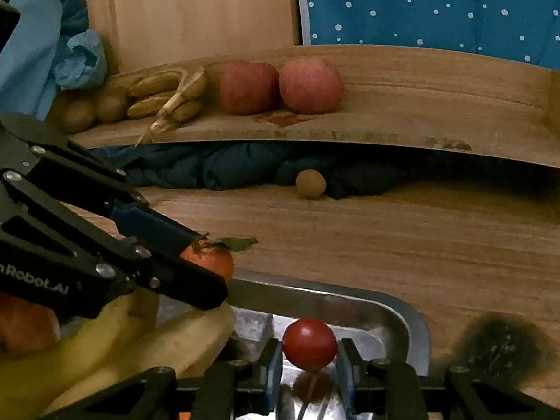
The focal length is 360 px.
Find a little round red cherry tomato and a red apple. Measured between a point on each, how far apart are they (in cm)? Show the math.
Little round red cherry tomato: at (308, 339), depth ≈ 14.4 cm
Red apple: at (15, 328), depth ≈ 14.0 cm
Difference across the image ≈ 15.7 cm
Depth difference = 14.4 - 14.0 = 0.4 cm
Distance = sqrt(difference across the image^2 + depth difference^2) = sqrt(15.7^2 + 0.4^2) = 15.7 cm
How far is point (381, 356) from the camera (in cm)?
17.7
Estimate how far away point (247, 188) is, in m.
0.362
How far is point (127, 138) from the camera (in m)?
0.359
